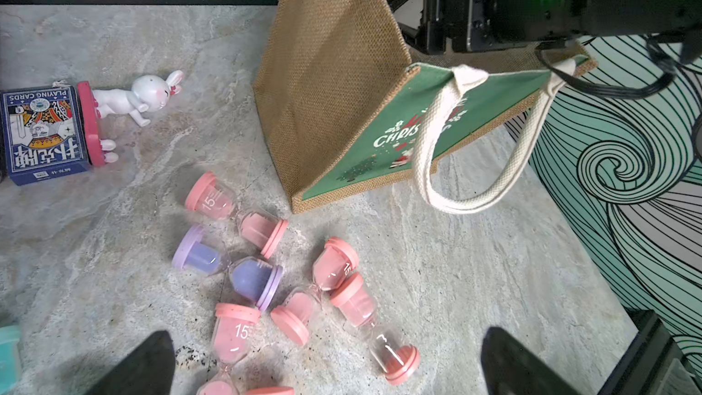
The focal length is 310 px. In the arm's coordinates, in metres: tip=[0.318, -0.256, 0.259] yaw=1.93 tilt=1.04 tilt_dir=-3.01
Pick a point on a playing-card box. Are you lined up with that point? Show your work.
Playing-card box: at (42, 130)
Where the gripper would land if lowered vertically: (239, 349)
Gap right in the image ≈ -0.211 m
Gap up in the image ≈ 0.173 m
Image right, in the arm's axes = (cos(yaw), sin(yaw)) = (cos(1.93), sin(1.93)) = (-0.352, 0.936)
Image up, in the arm's axes = (-sin(yaw), cos(yaw)) = (-0.936, -0.352)
Move = gap right * image right + gap up * image up = -0.211 * (-0.352, 0.936) + 0.173 * (-0.936, -0.352) = (-0.088, -0.258) m
Target = tip + move = (0.318, -0.256) + (-0.088, -0.258) = (0.230, -0.514) m
Length of the move = sqrt((-0.088)^2 + (-0.258)^2) = 0.273 m
Lined up (within 0.02 m)? 0.273 >= 0.02, so no
